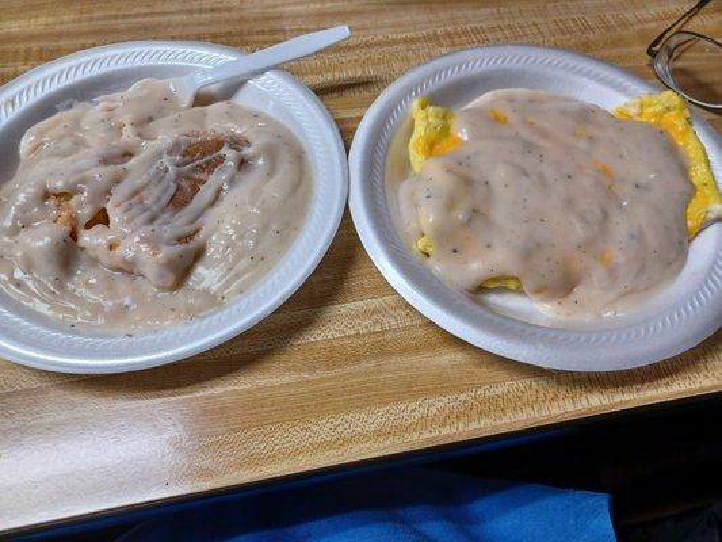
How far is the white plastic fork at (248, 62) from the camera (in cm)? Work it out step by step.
Edges: (175, 94), (350, 34)
Physical span: about 13.0 cm
Span in pixels = sqrt((350 - 175)^2 + (94 - 34)^2) = 185 px
Focal length: about 650 px
Depth = focal length * physical span / span in pixels = 650 * 13.0 / 185 = 45.7 cm
